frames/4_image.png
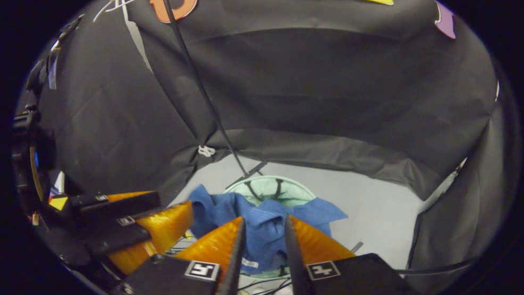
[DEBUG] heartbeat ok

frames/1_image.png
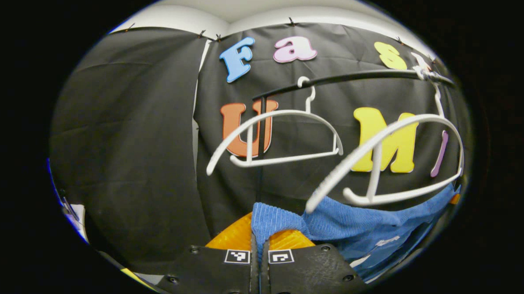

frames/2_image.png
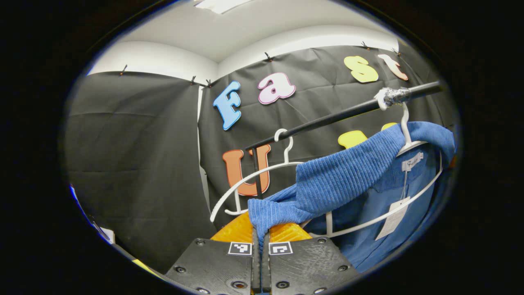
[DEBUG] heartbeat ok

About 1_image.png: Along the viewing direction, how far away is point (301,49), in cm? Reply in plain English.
49.6 centimetres or so.
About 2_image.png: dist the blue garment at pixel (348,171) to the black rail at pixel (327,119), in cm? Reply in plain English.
I get 11.6 centimetres.
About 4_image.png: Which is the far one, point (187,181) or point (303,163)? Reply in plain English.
Point (187,181) is farther.
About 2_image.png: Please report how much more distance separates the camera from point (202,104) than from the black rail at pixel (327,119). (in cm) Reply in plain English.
Estimated 66.6 centimetres.
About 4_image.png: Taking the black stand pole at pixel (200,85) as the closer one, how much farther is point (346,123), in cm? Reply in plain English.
Around 15.7 centimetres deeper.
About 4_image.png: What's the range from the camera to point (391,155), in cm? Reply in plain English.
69.7 centimetres, roughly.
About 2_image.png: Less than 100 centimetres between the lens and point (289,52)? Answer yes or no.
Yes.
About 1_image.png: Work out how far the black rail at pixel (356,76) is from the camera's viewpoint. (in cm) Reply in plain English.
Estimated at 14.9 centimetres.
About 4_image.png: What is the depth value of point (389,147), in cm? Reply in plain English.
I'd say 65.7 centimetres.
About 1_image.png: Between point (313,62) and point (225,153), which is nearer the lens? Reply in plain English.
Point (313,62) sits closer.
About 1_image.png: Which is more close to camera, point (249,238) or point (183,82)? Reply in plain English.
Point (249,238) is nearer.
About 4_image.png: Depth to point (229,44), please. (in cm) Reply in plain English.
Roughly 52.7 centimetres.
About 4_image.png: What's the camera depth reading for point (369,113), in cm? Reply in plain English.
I'd say 57.4 centimetres.
